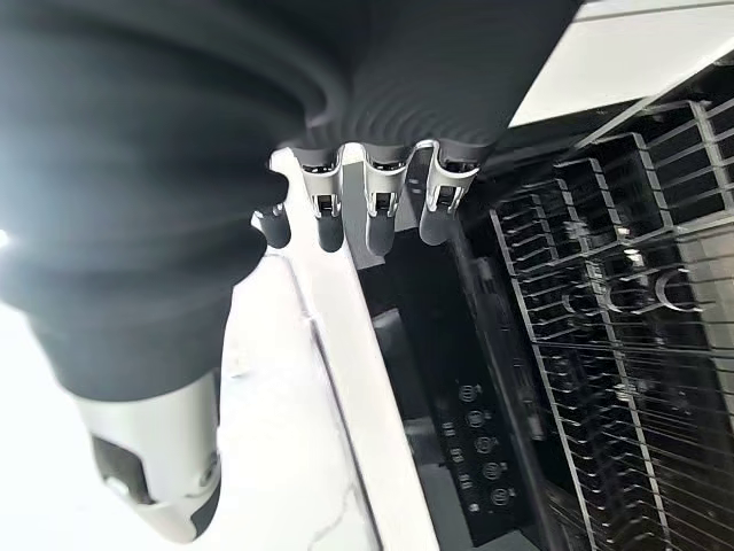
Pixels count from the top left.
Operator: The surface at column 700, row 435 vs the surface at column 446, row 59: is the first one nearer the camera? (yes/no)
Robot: no
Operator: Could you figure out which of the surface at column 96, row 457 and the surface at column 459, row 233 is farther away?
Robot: the surface at column 459, row 233
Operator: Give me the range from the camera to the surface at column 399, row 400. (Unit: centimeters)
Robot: 32.7 cm
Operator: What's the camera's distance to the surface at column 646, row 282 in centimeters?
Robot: 39.0 cm
